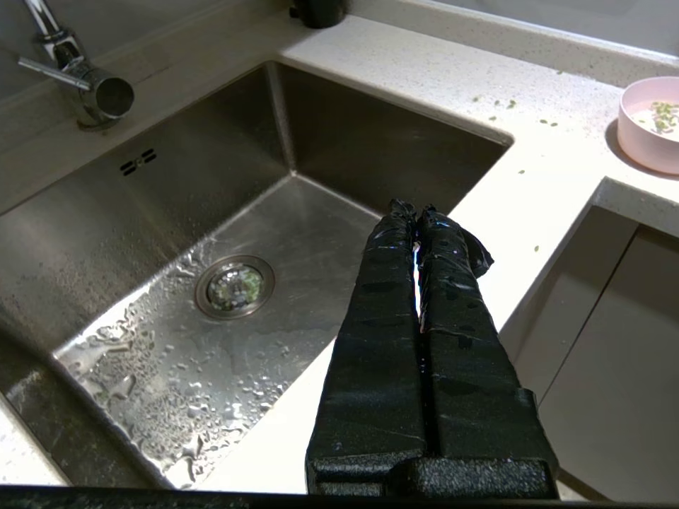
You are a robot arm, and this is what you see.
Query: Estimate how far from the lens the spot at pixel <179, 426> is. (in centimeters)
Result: 57.2 cm
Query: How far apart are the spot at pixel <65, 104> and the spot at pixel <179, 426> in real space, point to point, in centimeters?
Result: 43.3 cm
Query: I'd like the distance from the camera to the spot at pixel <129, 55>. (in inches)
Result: 26.2 in
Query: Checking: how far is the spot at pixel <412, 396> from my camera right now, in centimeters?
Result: 7.7 cm
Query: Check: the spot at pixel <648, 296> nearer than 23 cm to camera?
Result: No
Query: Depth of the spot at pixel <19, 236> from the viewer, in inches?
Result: 21.5 in
